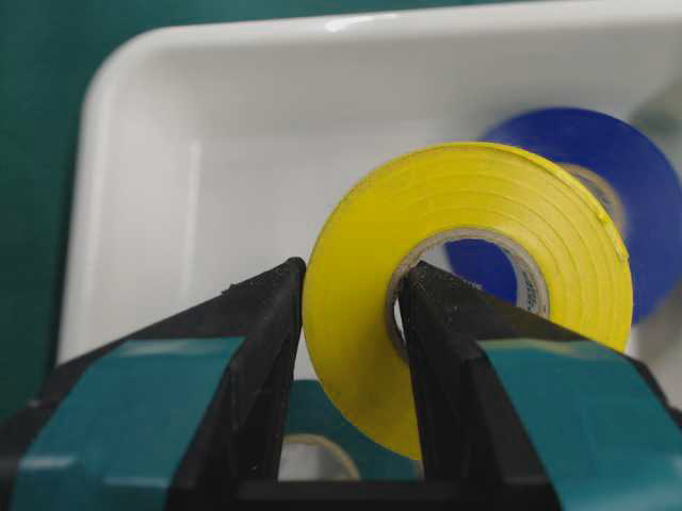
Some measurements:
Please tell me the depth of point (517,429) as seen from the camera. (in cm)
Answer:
7.1 centimetres
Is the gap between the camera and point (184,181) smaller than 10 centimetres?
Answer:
no
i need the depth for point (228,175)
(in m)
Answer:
0.257 metres
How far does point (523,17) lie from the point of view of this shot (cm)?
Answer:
19.5 centimetres
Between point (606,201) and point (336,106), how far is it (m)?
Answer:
0.096 metres
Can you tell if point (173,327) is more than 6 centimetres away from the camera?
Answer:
yes
